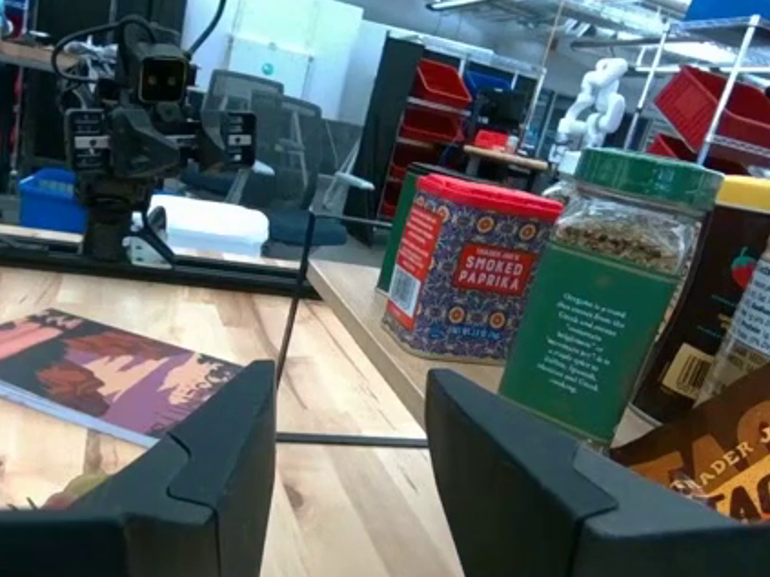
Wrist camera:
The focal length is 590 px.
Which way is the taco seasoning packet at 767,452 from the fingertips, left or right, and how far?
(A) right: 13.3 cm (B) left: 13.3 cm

(A) right: 13.3 cm

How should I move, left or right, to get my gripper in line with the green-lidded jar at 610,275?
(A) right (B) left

(A) right

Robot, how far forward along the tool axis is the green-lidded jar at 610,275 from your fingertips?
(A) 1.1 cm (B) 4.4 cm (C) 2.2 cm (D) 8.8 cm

(D) 8.8 cm

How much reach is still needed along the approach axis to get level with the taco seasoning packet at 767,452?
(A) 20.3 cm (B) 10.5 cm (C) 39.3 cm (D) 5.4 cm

(D) 5.4 cm

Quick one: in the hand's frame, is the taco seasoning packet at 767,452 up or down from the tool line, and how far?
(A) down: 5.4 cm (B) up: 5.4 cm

(A) down: 5.4 cm

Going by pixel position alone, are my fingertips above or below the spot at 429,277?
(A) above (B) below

(B) below

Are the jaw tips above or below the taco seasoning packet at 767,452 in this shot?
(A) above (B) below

(A) above

